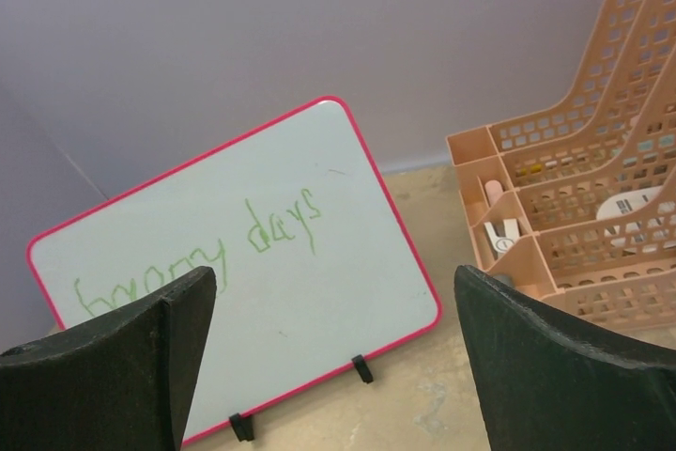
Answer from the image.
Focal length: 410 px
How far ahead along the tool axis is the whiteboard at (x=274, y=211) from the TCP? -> 0.235 metres
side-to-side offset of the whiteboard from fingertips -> 0.073 metres to the left
